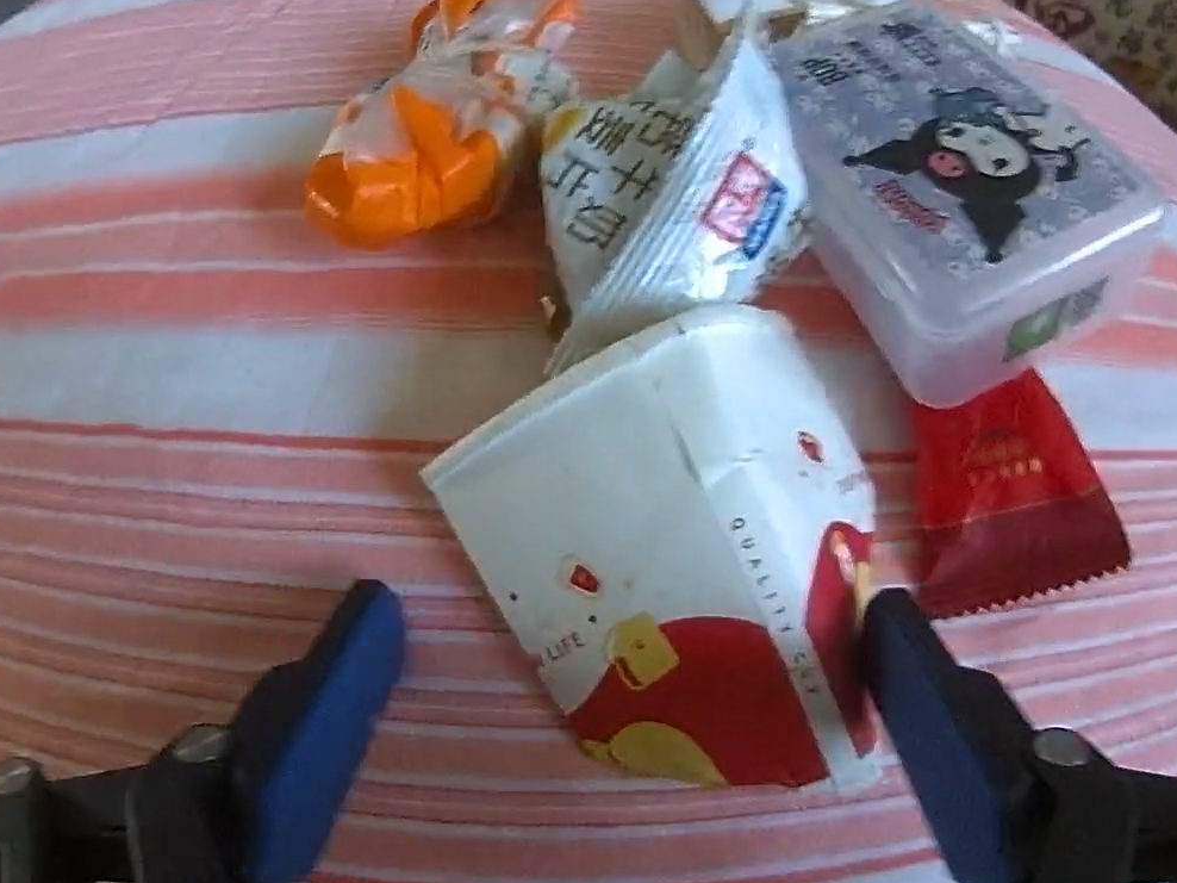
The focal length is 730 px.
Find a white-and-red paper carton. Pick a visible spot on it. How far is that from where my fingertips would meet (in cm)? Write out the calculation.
Where the fingertips would meet: pixel (626, 593), depth ≈ 13.1 cm
White-and-red paper carton: pixel (696, 535), depth ≈ 10.1 cm
Forward = object depth − fingertip depth = 10.1 − 13.1 = -3.0 cm
Right of the fingertips ≈ 1.0 cm
Down from the fingertips ≈ -1.6 cm
Total distance = √(forward² + right² + down²) = √((-3.0)² + 1.0² + (-1.6)²) = 3.5 cm
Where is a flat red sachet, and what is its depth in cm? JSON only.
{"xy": [1006, 499], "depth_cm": 11.8}
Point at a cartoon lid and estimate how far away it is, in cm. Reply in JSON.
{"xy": [982, 201], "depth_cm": 10.8}
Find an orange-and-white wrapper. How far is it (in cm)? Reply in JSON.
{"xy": [446, 118], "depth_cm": 13.3}
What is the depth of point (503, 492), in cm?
11.1
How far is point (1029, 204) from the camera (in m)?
0.105
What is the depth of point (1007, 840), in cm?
6.1
